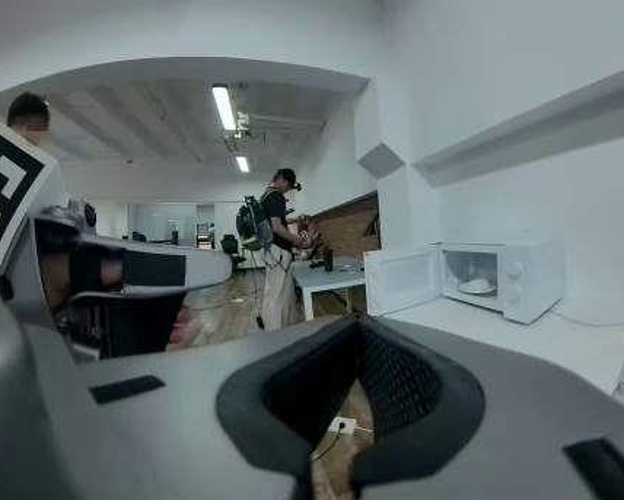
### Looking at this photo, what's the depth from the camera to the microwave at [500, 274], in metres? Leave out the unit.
0.585

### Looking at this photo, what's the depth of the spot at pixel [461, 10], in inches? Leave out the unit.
20.3

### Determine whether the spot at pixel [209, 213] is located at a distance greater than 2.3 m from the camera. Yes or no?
yes

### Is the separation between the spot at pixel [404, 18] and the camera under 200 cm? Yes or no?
yes

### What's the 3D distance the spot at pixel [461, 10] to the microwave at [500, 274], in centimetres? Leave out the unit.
128.4

